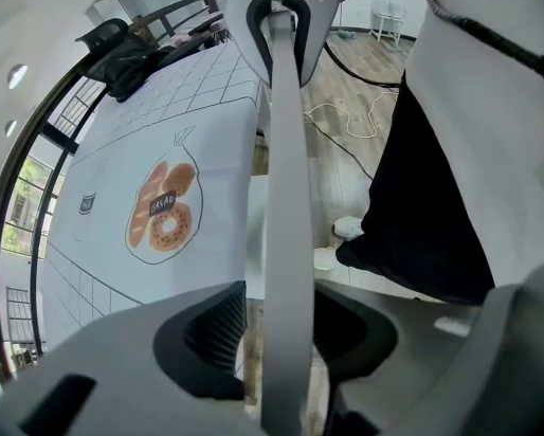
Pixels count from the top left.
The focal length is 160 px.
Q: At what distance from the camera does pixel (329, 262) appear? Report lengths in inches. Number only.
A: 32
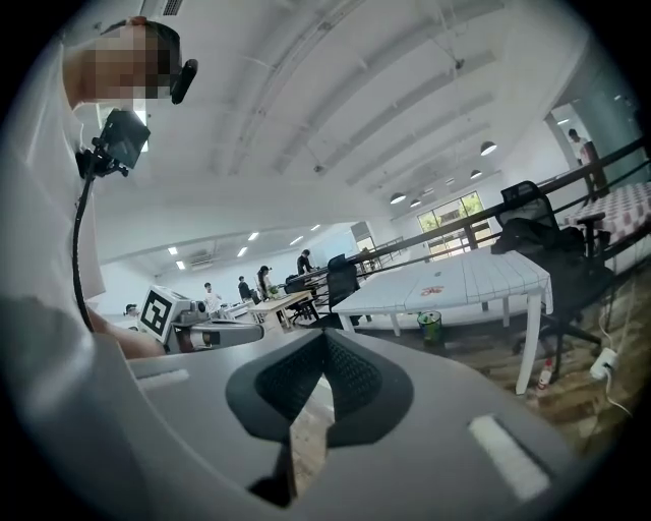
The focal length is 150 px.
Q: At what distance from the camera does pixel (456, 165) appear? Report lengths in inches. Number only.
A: 168
